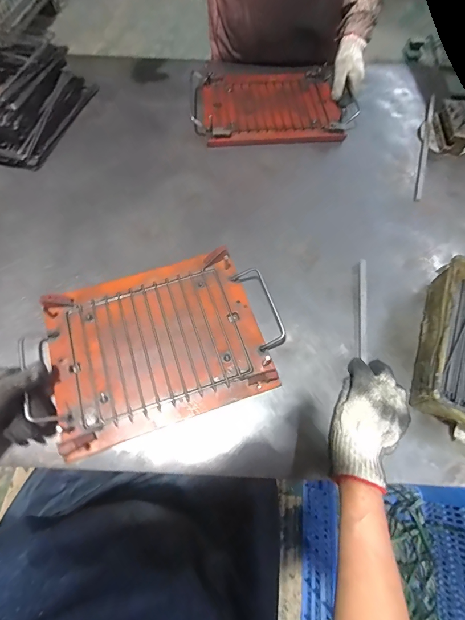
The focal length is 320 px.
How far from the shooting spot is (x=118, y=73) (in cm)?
82.3

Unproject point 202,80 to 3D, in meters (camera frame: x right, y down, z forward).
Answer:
(-0.072, -0.545, 0.761)

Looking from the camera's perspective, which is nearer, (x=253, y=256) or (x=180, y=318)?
(x=180, y=318)

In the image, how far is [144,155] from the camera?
2.139 ft

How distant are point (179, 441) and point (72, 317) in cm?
25.3

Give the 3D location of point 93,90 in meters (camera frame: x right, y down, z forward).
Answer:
(-0.340, -0.537, 0.783)

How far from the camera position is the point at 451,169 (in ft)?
2.252

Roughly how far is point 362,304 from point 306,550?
32.81 inches

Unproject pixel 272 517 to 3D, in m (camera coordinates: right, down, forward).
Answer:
(0.065, 0.343, 0.529)

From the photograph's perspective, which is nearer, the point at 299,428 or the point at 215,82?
the point at 299,428

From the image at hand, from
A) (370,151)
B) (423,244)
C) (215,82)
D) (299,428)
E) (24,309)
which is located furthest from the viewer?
(215,82)

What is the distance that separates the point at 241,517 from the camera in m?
0.490

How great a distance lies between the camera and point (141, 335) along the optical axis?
19.09 inches

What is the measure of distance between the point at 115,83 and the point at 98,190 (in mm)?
396

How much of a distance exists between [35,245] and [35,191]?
0.435ft

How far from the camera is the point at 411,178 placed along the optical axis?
662mm

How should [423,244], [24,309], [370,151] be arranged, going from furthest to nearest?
[370,151] > [423,244] > [24,309]

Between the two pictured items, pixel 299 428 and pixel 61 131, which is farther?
pixel 61 131

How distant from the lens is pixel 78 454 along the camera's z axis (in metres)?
0.421

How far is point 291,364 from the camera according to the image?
487 millimetres

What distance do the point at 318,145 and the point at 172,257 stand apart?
0.410 metres

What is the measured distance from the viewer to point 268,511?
52.8cm

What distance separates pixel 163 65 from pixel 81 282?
0.651 metres
